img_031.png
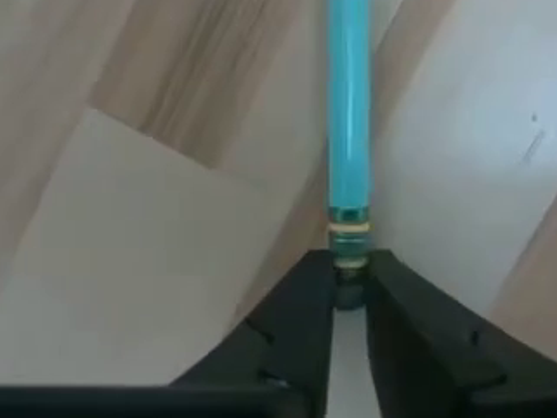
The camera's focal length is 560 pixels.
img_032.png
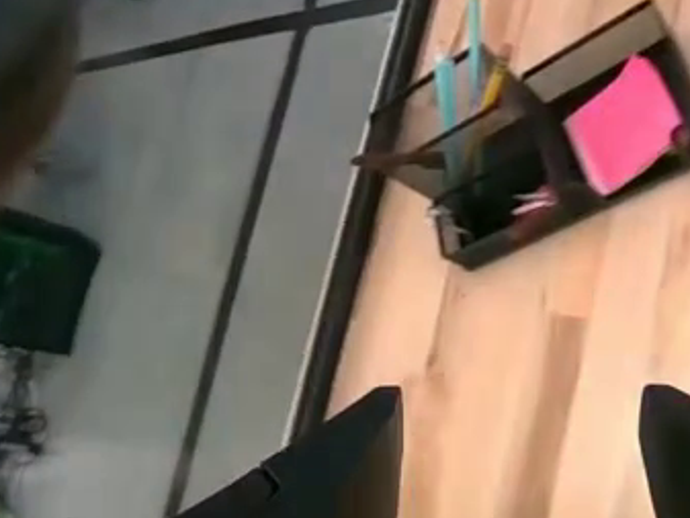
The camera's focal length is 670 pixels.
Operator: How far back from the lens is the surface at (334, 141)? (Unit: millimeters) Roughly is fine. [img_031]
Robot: The range from the camera to the surface at (334, 141) is 88 mm.
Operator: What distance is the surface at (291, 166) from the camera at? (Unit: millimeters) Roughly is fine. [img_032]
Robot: The estimated depth of the surface at (291, 166) from the camera is 2091 mm.
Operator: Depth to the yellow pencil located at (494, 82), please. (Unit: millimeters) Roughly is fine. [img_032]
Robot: Along the camera's viewing axis, the yellow pencil located at (494, 82) is 486 mm out.
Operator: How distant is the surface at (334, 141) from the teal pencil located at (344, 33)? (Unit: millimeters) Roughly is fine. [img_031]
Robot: The straight-line distance between the teal pencil located at (344, 33) and the surface at (334, 141) is 16 mm.
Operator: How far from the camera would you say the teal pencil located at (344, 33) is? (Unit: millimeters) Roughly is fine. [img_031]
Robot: The z-distance from the camera to the teal pencil located at (344, 33) is 83 mm.
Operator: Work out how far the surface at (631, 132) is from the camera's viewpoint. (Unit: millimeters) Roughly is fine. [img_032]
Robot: The distance between the camera and the surface at (631, 132) comes out to 434 mm.
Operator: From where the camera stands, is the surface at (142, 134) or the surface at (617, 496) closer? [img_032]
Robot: For the surface at (142, 134) versus the surface at (617, 496), closer to the camera is the surface at (617, 496).
